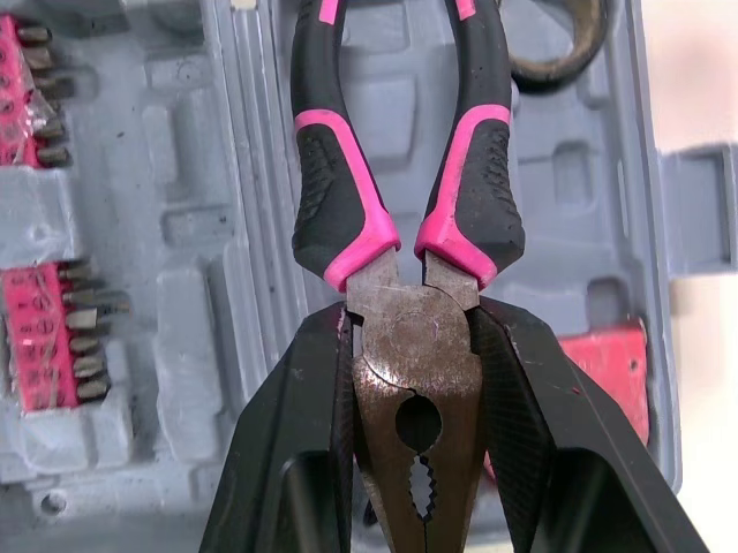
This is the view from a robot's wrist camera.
In the depth comparison of pixel (283, 319) and pixel (328, 220), the closer one is pixel (328, 220).
The image puts pixel (166, 489) at a depth of 151 mm.
The distance between the lens and pixel (210, 457) is 148 mm.
In this image, the depth of pixel (215, 467) is roughly 150 mm.
Going straight from pixel (692, 379) to pixel (283, 319) covers 146 mm.
Along the camera's viewing axis, pixel (58, 305) is 144 mm out.
The straight-line distance between pixel (166, 489) and pixel (215, 467) is 19 mm.
